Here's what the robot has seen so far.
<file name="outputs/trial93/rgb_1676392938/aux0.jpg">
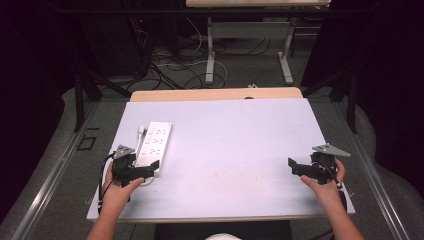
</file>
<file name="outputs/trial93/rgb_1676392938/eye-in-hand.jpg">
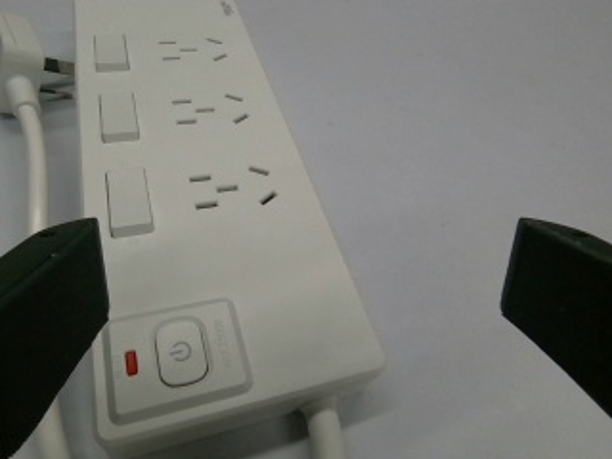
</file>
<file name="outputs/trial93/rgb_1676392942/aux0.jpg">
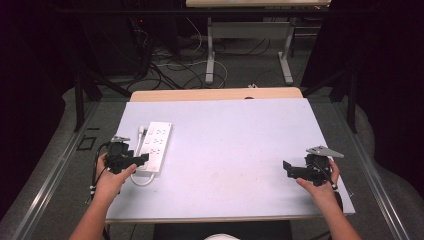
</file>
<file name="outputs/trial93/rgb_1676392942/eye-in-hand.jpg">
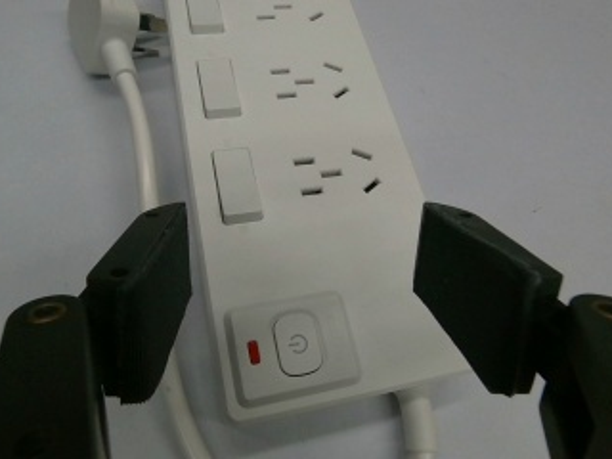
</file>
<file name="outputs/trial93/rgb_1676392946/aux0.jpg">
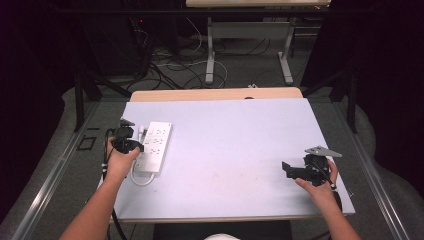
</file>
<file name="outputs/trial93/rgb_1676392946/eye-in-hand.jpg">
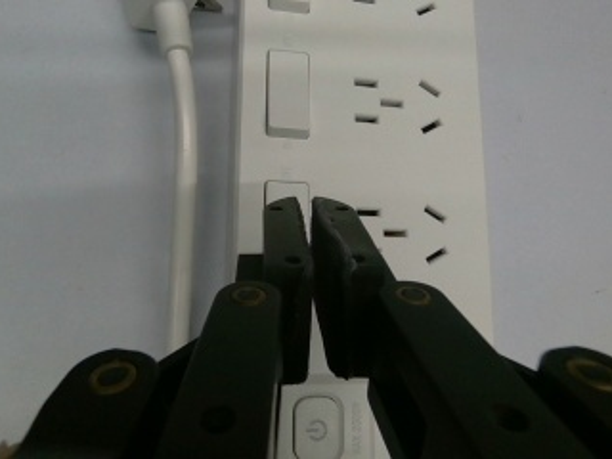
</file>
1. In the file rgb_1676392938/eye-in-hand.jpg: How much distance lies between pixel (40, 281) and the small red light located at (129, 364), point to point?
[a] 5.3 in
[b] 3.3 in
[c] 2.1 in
[c]
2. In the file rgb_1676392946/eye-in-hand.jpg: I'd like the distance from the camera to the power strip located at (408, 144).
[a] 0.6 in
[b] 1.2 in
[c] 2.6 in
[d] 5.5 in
[d]
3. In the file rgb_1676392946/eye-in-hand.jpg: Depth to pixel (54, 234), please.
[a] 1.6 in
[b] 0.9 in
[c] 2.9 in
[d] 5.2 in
[d]
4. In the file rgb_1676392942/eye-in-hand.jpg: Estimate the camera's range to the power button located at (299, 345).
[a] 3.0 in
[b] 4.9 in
[b]
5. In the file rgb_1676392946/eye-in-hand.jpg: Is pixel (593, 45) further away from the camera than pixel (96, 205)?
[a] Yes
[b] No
[a]
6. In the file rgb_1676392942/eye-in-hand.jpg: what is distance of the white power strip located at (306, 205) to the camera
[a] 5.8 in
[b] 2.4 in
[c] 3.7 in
[a]
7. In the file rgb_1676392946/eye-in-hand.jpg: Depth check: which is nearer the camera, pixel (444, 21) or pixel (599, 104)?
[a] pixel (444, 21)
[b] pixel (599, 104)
[a]
